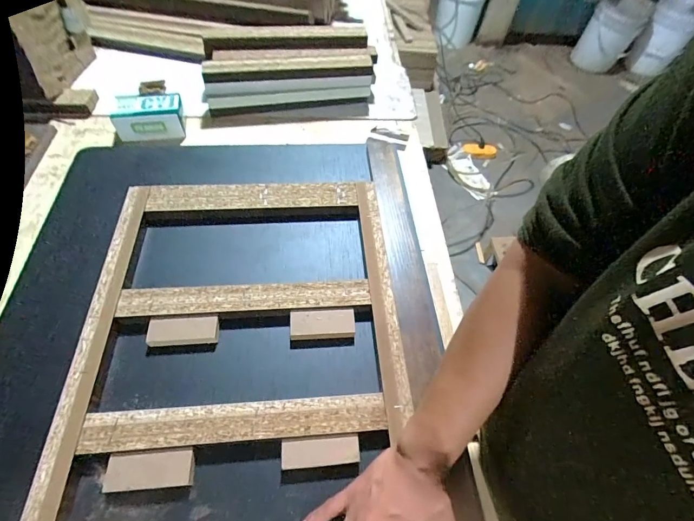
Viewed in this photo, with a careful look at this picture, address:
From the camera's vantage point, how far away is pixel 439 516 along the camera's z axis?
315 mm

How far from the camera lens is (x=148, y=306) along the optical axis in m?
0.449

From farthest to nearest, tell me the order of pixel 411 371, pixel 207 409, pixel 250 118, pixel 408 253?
pixel 250 118
pixel 408 253
pixel 411 371
pixel 207 409

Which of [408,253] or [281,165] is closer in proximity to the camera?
[408,253]

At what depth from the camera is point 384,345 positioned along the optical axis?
43.8 cm

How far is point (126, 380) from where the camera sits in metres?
0.416

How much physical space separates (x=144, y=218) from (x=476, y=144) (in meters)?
1.981

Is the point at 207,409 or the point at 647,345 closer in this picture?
the point at 647,345

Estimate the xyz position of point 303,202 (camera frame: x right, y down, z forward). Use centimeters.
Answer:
(-6.7, -8.8, 55.9)

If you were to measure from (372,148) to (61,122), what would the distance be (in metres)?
0.573

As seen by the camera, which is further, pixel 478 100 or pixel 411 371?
pixel 478 100

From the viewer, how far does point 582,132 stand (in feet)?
7.605

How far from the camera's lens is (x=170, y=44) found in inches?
32.46

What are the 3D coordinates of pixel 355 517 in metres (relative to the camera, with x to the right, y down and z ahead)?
(0.008, 0.234, 0.333)

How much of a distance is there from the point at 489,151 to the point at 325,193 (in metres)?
1.844

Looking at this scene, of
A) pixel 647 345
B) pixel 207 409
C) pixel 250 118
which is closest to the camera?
pixel 647 345

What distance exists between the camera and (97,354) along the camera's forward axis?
16.40 inches

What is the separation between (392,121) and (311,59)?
0.644 feet

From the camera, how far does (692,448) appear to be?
16.5 centimetres

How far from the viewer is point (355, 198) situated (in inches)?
22.47

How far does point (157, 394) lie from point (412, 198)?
471 millimetres

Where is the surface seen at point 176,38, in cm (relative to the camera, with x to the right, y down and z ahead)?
(-38.9, -50.6, 83.6)

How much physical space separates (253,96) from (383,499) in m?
0.682
